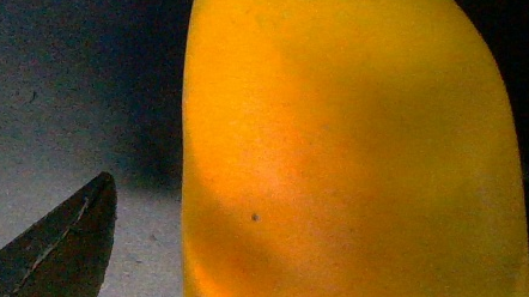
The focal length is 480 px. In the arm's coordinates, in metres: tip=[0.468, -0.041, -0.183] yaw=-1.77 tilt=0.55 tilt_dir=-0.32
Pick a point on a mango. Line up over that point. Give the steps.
Mango: at (351, 94)
Spot straight below the gripper: (309, 194)
Gap right in the image ≈ 0.001 m
Gap up in the image ≈ 0.021 m
Image right, in the arm's axes = (cos(yaw), sin(yaw)) = (cos(-1.77), sin(-1.77)) = (-0.198, -0.980)
Image up, in the arm's axes = (-sin(yaw), cos(yaw)) = (0.980, -0.198)
Move = gap right × image right + gap up × image up = 0.001 × (-0.198, -0.980) + 0.021 × (0.980, -0.198) = (0.020, -0.005) m
New position = tip + move = (0.468, -0.041) + (0.020, -0.005) = (0.488, -0.046) m
Length of the move = √(0.020² + (-0.005)²) = 0.021 m
Lined up already (within 0.02 m)? 0.021 ≥ 0.02, so no
